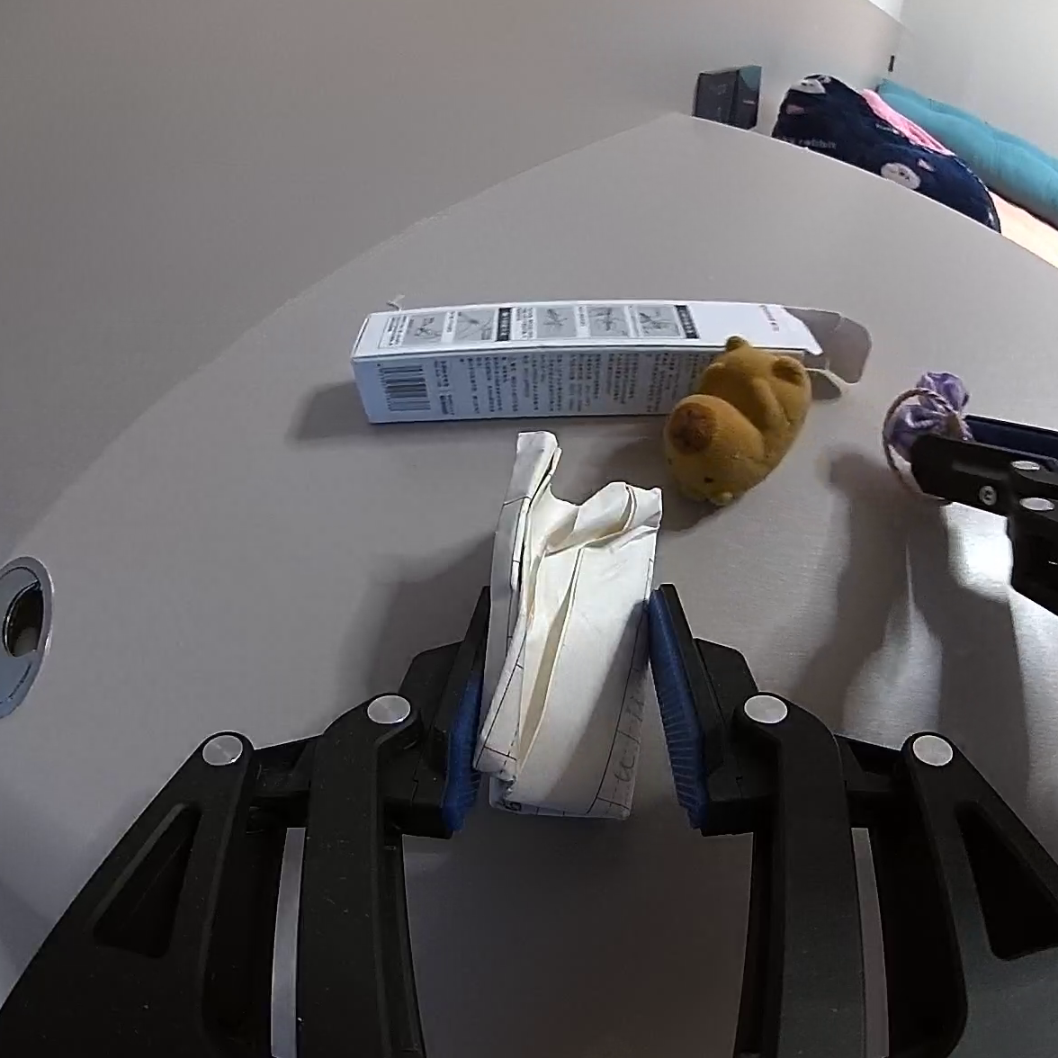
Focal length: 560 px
Operator: Which side of the brown plush bear is the midpoint between the crumpled white paper wrapper and the brown plush bear, right or left? Return JSON.
Robot: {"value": "left"}
Operator: Which way, left or right, should you tell someone standing behind the camera and facing the same way to turn so the brown plush bear is straight ahead? Return JSON.
Robot: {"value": "right"}
